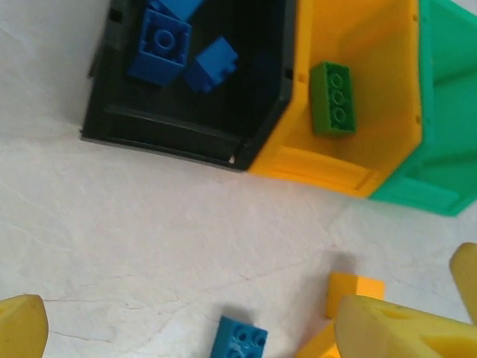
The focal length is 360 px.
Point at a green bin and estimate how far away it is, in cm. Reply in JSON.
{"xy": [452, 113], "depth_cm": 36.3}
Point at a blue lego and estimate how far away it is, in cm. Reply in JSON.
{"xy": [240, 344], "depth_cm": 25.9}
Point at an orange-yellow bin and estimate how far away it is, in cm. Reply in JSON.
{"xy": [360, 11], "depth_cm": 32.3}
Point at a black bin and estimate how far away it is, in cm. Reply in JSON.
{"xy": [176, 136], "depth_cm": 23.9}
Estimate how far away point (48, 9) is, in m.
0.255
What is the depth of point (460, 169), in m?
0.348
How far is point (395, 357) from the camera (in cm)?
6.8
